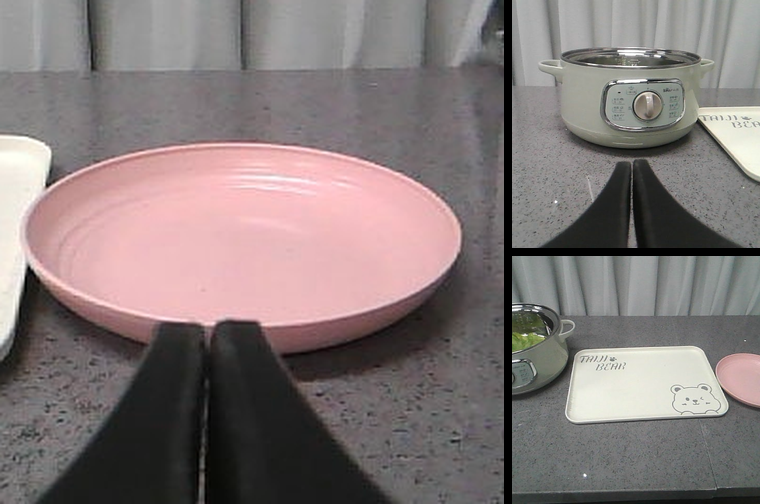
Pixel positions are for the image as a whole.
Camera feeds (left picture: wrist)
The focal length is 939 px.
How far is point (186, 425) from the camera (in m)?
0.090
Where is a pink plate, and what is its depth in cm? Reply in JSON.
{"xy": [239, 236], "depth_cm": 46.4}
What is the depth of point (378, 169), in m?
0.491
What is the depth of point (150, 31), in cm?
80.4
